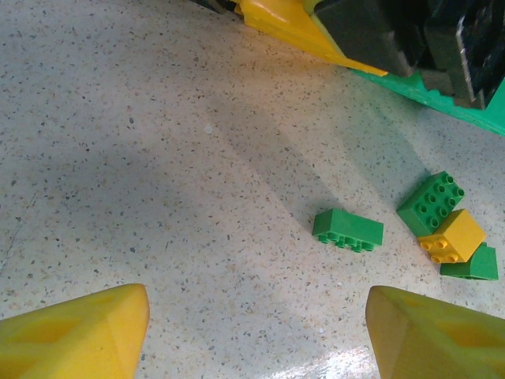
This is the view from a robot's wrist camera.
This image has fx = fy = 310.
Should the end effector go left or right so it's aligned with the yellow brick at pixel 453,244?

Right.

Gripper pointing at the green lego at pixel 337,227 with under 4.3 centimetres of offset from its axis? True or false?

False.

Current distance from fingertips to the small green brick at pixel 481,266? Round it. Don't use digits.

Twenty-seven centimetres.

